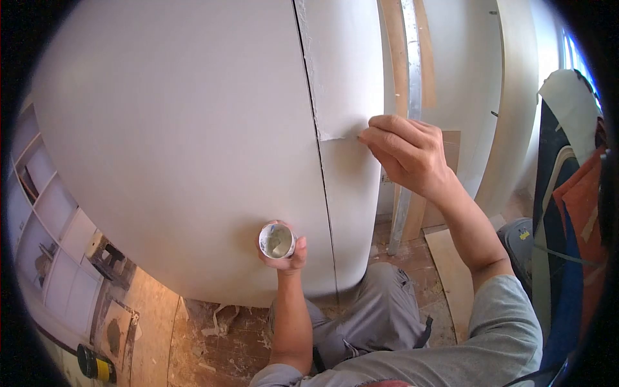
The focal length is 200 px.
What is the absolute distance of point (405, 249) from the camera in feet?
3.468

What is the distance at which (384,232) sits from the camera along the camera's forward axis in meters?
1.208

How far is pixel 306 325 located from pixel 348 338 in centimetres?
22.8

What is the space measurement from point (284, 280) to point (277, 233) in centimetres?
12.2

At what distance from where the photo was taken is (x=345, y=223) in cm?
40.8

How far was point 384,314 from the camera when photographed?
1.698ft

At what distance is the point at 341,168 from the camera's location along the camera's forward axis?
1.005ft

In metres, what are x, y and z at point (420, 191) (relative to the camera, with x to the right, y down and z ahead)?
(0.148, -0.012, 0.238)

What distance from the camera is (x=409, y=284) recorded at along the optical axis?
1.950 feet

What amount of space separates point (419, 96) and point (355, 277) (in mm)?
706

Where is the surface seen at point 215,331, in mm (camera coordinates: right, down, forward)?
(-548, 750, 856)

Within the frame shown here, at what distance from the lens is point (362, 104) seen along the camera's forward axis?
25.0 centimetres

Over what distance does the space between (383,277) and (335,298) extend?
22.5 cm

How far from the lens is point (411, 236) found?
3.572 ft

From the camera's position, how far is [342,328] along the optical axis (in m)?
0.543

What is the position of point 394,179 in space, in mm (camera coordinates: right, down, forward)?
(115, -28, 254)
